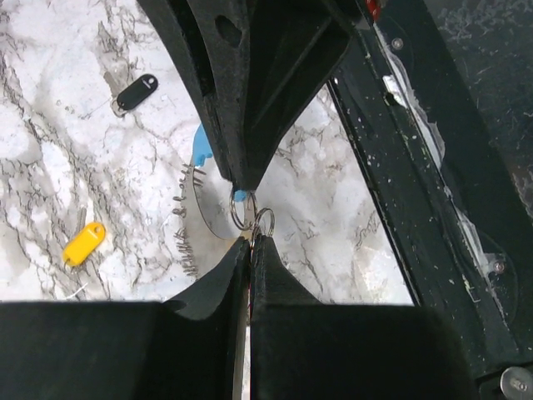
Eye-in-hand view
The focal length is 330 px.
Q: Which half, top or bottom, does the marble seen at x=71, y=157 occupy after the frame is given a three-quarter turn anticlockwise?
A: top
Q: Counting pixel rows from the top of the image, which of the small yellow key seen at x=78, y=249 or the marble has the higher row index?
A: the small yellow key
